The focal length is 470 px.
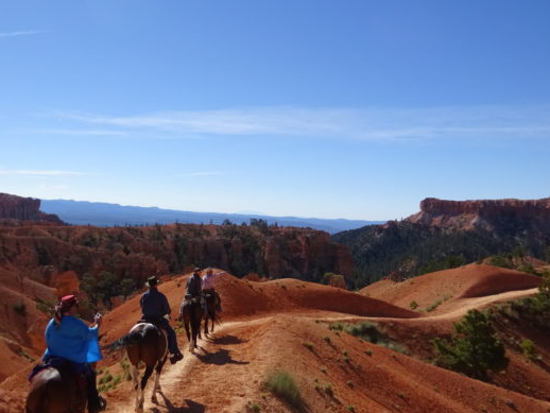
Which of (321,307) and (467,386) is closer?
(467,386)

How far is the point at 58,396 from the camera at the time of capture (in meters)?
6.43

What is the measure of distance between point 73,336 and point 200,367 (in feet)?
21.5

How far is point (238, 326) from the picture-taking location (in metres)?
20.4

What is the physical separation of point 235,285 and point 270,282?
251 inches

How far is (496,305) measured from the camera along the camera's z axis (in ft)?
133

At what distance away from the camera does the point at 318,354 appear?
1677 centimetres

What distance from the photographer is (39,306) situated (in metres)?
54.2

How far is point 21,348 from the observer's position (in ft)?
136

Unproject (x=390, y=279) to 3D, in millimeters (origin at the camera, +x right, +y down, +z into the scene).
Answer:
(16230, 10492, 69775)

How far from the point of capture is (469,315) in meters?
30.8

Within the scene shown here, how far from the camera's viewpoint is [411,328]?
3157cm

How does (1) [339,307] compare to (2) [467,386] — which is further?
(1) [339,307]

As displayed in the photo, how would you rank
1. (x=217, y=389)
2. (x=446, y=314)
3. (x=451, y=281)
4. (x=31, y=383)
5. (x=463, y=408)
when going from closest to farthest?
(x=31, y=383) → (x=217, y=389) → (x=463, y=408) → (x=446, y=314) → (x=451, y=281)

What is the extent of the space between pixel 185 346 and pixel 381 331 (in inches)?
668

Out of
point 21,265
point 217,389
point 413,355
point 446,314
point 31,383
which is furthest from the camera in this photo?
point 21,265

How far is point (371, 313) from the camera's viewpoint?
35232 millimetres

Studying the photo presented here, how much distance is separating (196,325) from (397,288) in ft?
140

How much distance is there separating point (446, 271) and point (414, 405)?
40318 mm

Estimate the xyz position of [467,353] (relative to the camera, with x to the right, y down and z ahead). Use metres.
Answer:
(10.86, 8.35, 28.46)

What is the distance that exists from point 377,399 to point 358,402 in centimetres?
191

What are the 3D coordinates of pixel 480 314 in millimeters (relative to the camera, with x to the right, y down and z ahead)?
(12342, 6568, 30290)

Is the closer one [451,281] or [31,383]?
[31,383]
